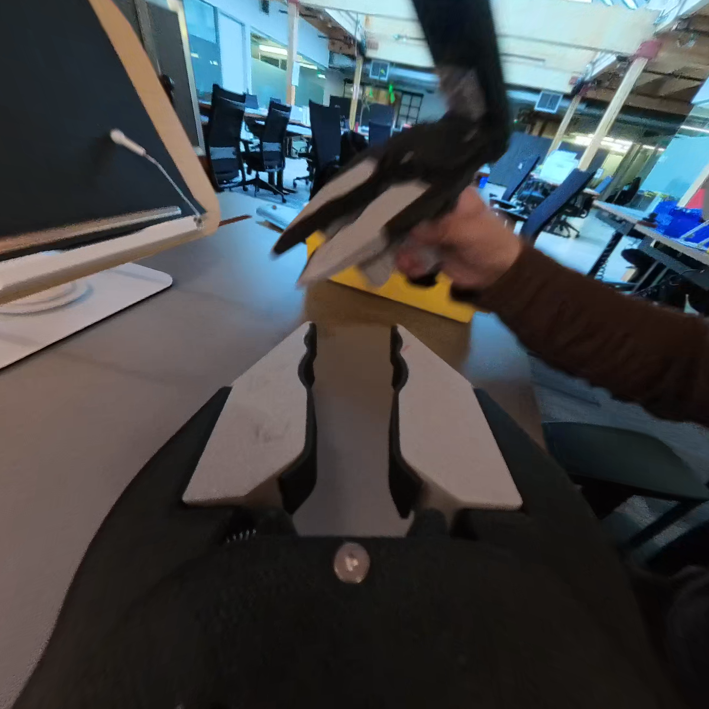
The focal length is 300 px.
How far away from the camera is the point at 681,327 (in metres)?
0.29

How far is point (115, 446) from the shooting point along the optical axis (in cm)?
20.9

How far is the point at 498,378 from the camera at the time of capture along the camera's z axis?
35.3 centimetres

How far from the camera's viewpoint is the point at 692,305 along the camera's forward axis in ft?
6.11

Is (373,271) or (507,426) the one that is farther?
(373,271)

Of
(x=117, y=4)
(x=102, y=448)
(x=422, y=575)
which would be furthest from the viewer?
(x=117, y=4)

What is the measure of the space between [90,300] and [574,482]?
0.59 meters

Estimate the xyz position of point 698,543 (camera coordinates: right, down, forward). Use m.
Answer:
(0.447, 0.245, 0.390)

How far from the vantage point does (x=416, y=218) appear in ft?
0.61

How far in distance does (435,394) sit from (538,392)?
183.1cm

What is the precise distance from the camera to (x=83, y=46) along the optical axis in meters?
0.26

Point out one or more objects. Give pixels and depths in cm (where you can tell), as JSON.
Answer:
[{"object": "grey table", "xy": [114, 402], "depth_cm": 23.7}, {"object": "yellow bin", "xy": [407, 292]}, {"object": "monitor", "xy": [67, 113], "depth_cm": 24.3}]

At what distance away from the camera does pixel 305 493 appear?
0.08m

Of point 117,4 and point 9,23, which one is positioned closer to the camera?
point 9,23

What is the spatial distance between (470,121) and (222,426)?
9.56 inches

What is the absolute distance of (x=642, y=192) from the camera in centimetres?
471.6

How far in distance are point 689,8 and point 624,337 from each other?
22.735 ft

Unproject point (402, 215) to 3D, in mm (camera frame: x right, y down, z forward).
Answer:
(30, -87, 186)
